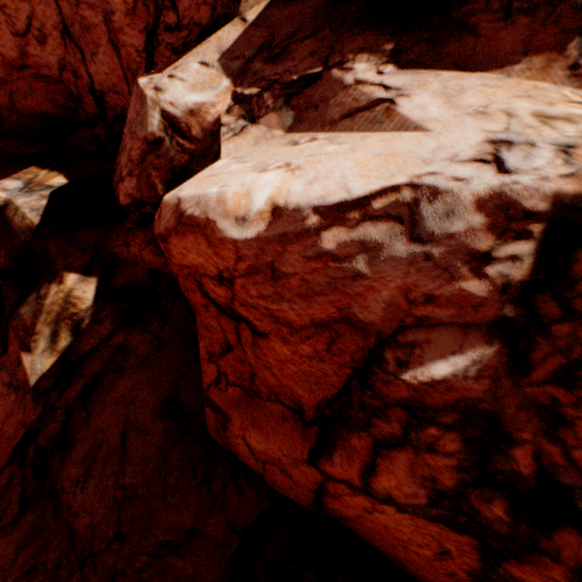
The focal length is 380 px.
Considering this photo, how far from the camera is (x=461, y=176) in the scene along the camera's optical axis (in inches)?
254

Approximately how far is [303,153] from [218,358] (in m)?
5.01

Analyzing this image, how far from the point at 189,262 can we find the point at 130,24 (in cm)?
1294

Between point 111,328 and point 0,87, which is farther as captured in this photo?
point 0,87

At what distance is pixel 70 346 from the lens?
10.0 metres

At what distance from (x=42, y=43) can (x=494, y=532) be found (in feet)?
80.7

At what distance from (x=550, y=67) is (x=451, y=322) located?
21.9 feet

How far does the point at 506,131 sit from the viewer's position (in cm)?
732

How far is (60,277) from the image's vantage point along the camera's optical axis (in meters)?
10.7

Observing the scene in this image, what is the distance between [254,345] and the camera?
793 centimetres

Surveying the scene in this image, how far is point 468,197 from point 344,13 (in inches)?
347

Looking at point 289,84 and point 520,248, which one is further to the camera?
point 289,84

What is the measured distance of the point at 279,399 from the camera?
818 cm

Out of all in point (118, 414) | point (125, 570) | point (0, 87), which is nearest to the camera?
point (125, 570)

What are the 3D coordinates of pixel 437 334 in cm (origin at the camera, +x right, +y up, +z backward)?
(221, -65, -608)

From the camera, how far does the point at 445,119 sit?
25.9ft

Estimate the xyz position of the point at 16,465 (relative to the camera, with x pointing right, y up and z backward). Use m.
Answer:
(-6.59, -4.16, -9.03)

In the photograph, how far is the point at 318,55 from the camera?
1068 cm

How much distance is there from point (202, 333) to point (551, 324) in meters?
6.65

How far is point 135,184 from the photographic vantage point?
34.7 feet

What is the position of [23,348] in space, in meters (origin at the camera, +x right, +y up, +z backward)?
(-7.23, -1.52, -10.03)

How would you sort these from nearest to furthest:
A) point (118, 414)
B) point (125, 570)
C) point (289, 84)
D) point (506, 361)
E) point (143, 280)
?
point (506, 361) < point (125, 570) < point (118, 414) < point (289, 84) < point (143, 280)

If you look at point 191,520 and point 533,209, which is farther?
point 191,520
